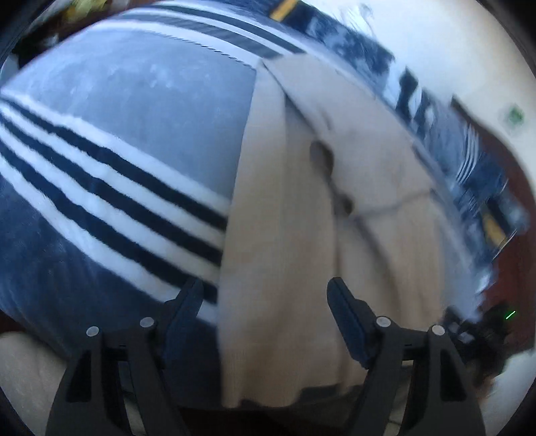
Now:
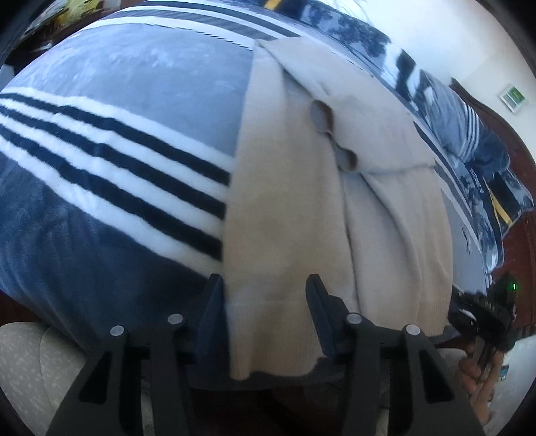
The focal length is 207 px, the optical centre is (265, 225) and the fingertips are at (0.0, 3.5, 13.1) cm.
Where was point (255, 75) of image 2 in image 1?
[256, 104]
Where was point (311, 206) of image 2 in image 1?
[303, 253]
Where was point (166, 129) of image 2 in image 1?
[163, 165]
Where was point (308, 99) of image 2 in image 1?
[309, 133]
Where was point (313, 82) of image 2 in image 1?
[315, 113]
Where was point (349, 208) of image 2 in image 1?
[342, 255]
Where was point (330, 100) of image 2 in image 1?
[331, 135]
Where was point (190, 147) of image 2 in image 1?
[186, 188]
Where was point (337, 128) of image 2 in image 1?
[336, 168]
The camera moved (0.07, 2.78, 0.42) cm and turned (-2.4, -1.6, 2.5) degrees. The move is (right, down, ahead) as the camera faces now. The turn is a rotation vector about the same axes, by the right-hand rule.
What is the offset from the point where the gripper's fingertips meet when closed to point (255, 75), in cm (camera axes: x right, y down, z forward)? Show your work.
Match in image 1: (256, 104)
Lens distortion: too large to triangulate
Estimated depth: about 18.9 cm
Right of the camera: about -1.2 cm
Down from the camera: about -16.8 cm
From the fingertips = (right, down, depth) - fingertips = (-1.2, -16.8, 18.9) - (0.0, 3.5, 13.1) = (-1.2, -20.3, 5.8) cm
Between the fingers? no
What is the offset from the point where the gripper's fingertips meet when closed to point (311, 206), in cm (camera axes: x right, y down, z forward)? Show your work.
Match in image 1: (303, 253)
Lens distortion: small
Corrected for the turn = (303, 253) rotated by (2.4, 1.6, -2.5) degrees = (310, 243)
Shift in y = 243 - 206 = 37 px
Pixels from centre = 243 - 225 = 18 px
Depth = (focal length * move down - pixels from centre * move ahead) / shift = (207 * 2.78 - 18 * 0.42) / 37 = (575.46 - 7.56) / 37 = 567.9 / 37 = 15.3 cm
Right of the camera = (x - centre x) * depth / focal length = (311 - 265) * 15.3 / 207 = 3.4 cm
Down from the camera = (y - centre y) * depth / focal length = (206 - 225) * 15.3 / 207 = -1.4 cm
From the fingertips = (right, down, depth) - fingertips = (3.4, -1.4, 15.3) - (0.0, 3.5, 13.1) = (3.4, -4.9, 2.2) cm
Between the fingers? no
